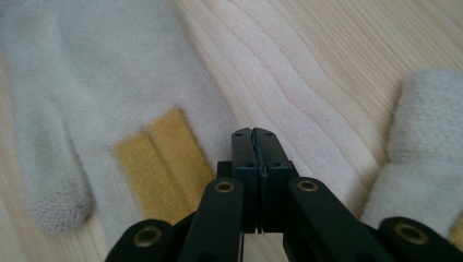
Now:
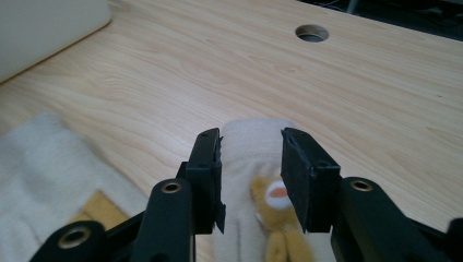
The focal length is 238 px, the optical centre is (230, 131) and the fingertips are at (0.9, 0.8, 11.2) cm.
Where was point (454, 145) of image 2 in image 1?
out of view
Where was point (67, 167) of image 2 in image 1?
[135, 42]
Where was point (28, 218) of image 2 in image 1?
[62, 105]
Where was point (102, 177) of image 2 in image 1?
[189, 85]
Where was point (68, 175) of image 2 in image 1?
[135, 58]
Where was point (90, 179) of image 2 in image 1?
[169, 81]
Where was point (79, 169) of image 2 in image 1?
[155, 55]
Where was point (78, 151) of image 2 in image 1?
[158, 15]
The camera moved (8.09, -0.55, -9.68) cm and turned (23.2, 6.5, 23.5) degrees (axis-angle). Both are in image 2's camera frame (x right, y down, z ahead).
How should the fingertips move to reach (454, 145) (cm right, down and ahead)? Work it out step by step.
In image 1: out of view, so can't triangulate
Depth by eye ≈ 23.3 cm
Right of the camera ≈ 22.2 cm
Down from the camera ≈ 1.4 cm
Offset = (right, down, depth) - fingertips = (22.2, 1.4, 23.3) - (0.9, 0.8, 11.2) = (21.3, 0.6, 12.1) cm
Between the fingers? no
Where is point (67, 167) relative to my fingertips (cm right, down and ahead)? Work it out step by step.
In image 1: (135, 42)
Lens distortion: small
Without the rotation = (135, 42) rotated by (-23.2, -6.5, -23.5) degrees = (97, 189)
Disparity in x = 97 - 67 = 30 px
Pixels from centre = 97 - 230 = -133 px
Depth = (focal length * move right - pixels from centre * move ahead) / disparity = (238 * 8.09 - (-133) * (-9.68)) / 30 = (1925.42 - 1287.44) / 30 = 637.98 / 30 = 21.3 cm
Right of the camera ≈ -14.8 cm
Down from the camera ≈ 3.3 cm
Offset = (right, down, depth) - fingertips = (-14.8, 3.3, 21.3) - (0.9, 0.8, 11.2) = (-15.7, 2.5, 10.1) cm
Between the fingers? no
